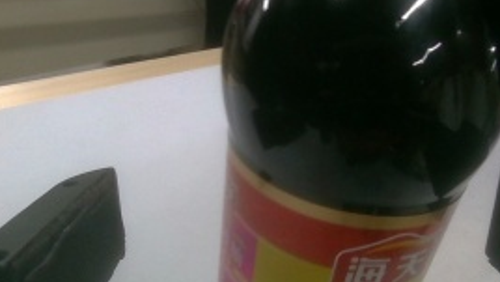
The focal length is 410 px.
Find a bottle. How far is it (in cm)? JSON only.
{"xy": [372, 64], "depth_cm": 6.7}
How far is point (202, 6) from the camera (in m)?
1.845
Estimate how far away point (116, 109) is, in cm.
38.6
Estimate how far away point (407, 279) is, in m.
0.096
